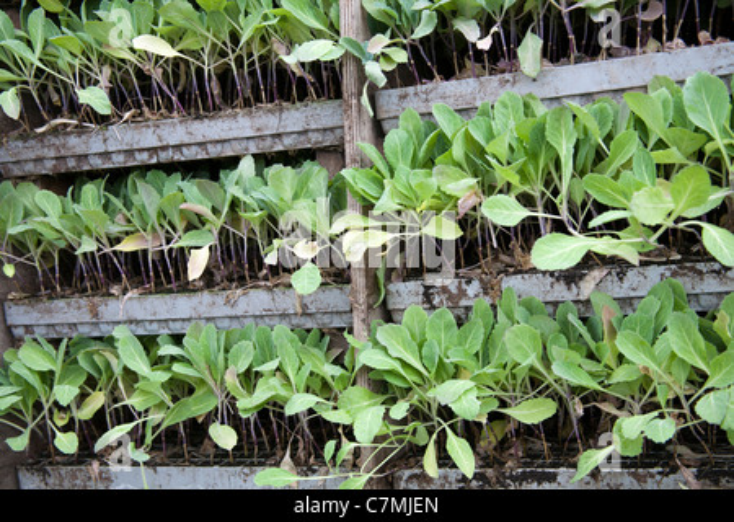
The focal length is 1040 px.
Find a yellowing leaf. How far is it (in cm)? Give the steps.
Location: (137, 242)
Edges: (113, 248), (159, 238)
Span in pixels = √((159 - 113)² + (248 - 238)²) = 47 px
Physical span ≈ 5.8 cm
Depth = focal length · physical span / span in pixels = 1040 · 5.8 / 47 = 128.3 cm
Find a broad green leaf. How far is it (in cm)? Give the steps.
Location: (561, 137)
Edges: (558, 108), (566, 186)
Span in pixels = √((566 - 558)² + (186 - 108)²) = 78 px
Physical span ≈ 8.3 cm
Depth = focal length · physical span / span in pixels = 1040 · 8.3 / 78 = 110.7 cm
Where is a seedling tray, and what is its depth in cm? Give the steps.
Location: (155, 477)
Edges: (18, 477), (341, 480)
Span in pixels = √((341 - 18)² + (480 - 477)²) = 323 px
Physical span ≈ 40.4 cm
Depth = focal length · physical span / span in pixels = 1040 · 40.4 / 323 = 130.1 cm
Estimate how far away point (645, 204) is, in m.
1.03
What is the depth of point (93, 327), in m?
1.35
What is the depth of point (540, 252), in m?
1.06
